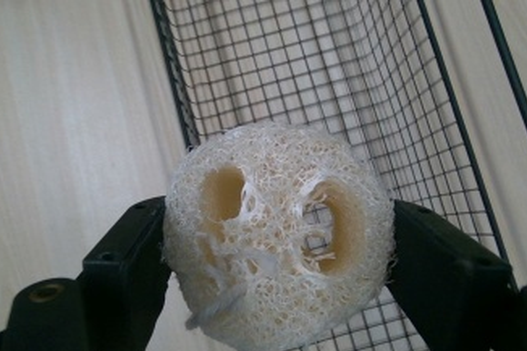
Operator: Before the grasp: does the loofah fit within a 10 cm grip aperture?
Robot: Yep.
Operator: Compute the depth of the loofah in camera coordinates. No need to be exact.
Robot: 8 cm.
